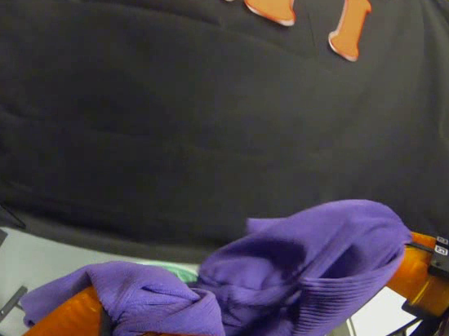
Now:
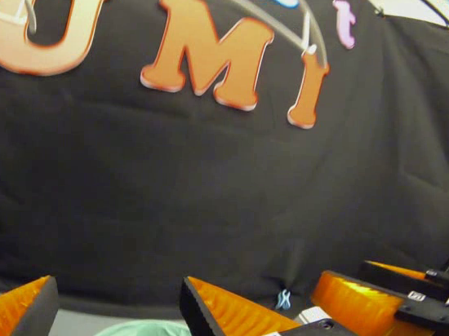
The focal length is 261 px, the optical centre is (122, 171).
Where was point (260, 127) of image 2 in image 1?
[299, 48]
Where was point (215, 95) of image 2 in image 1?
[246, 4]
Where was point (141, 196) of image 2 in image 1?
[160, 112]
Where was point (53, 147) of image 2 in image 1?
[59, 55]
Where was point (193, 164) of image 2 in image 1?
[221, 77]
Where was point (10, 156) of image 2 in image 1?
[12, 70]
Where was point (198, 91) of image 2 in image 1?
out of view
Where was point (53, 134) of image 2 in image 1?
[59, 40]
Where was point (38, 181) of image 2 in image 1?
[43, 95]
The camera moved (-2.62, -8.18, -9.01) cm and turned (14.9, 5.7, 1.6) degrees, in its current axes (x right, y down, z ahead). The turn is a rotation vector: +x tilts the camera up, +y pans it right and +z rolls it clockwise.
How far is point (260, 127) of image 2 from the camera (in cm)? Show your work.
Match in image 1: (299, 48)
Lens distortion: too large to triangulate
Depth by eye ≈ 65.9 cm
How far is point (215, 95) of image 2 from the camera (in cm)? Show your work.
Match in image 1: (246, 4)
Lens distortion: too large to triangulate
Depth by eye ≈ 62.3 cm
